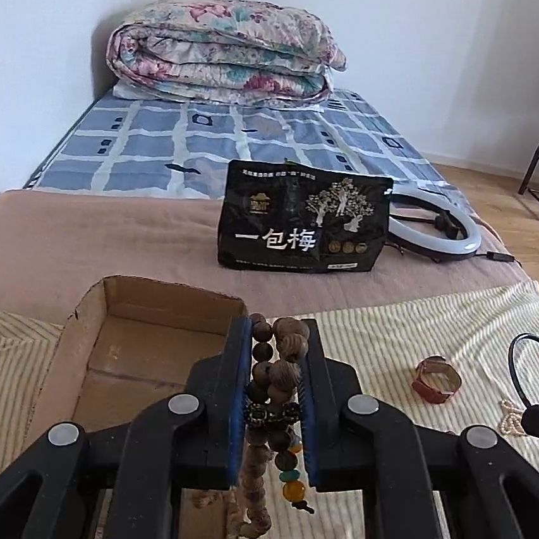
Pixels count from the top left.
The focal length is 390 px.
**Question:** Quick check: width of the black snack bag in cm?
**Answer:** 14.6

**Question:** What's the depth of the floral quilt seen at [182, 50] in this frame in cm?
**Answer:** 104.4

**Question:** How far off is the black snack bag from whoever took this picture in cm?
**Answer:** 51.7

